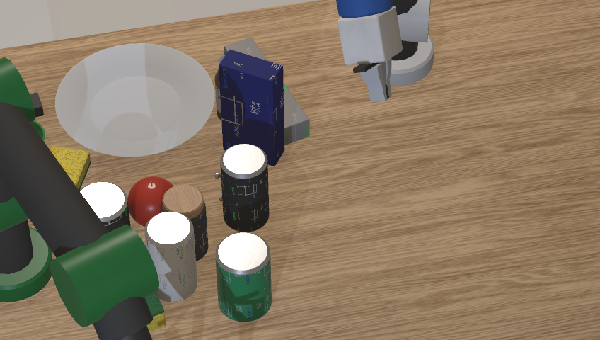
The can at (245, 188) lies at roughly 2.59 meters from the camera.
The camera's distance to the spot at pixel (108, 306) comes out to 2.19 meters.
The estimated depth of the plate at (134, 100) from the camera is 2.84 meters.
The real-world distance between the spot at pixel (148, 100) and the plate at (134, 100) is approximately 0.02 meters.
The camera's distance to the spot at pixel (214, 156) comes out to 2.76 meters.
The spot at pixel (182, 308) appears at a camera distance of 2.57 meters.
